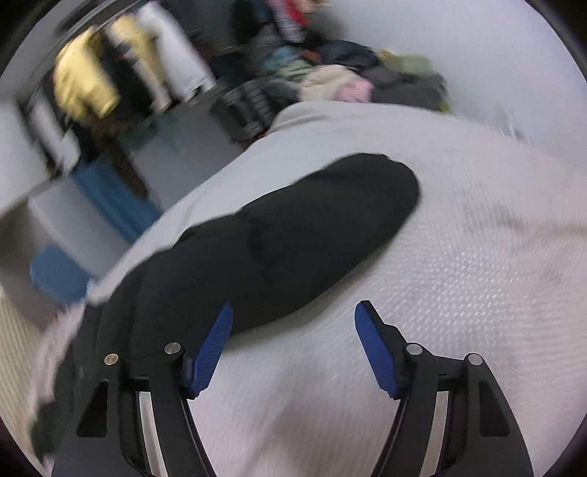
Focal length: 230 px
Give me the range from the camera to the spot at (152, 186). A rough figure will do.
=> 177 centimeters
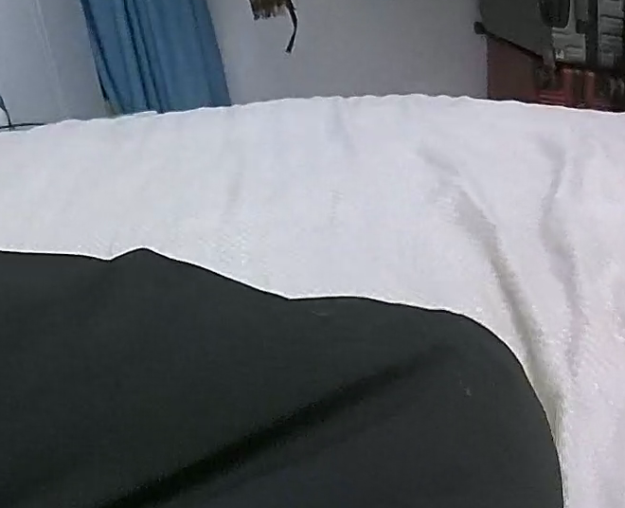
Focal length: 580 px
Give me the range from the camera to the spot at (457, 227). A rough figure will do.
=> 43 centimeters
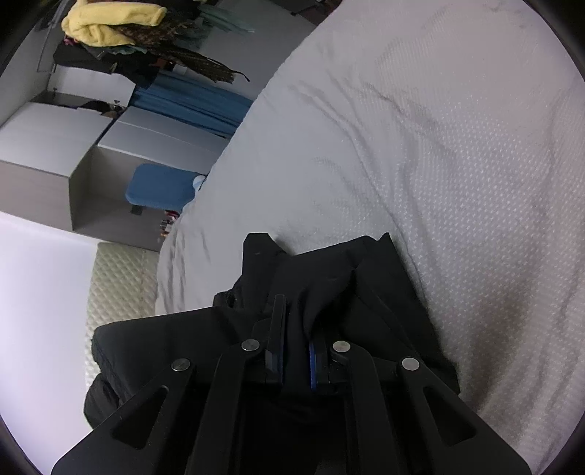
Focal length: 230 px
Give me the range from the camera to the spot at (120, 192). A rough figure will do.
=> 126 centimeters
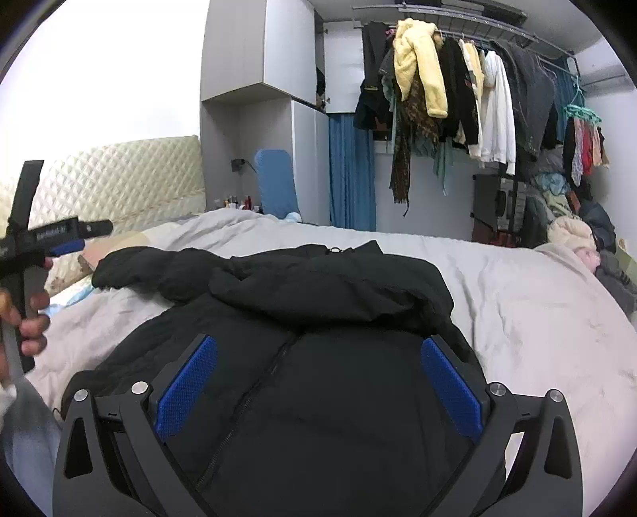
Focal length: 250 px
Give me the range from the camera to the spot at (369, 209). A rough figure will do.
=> 218 centimeters
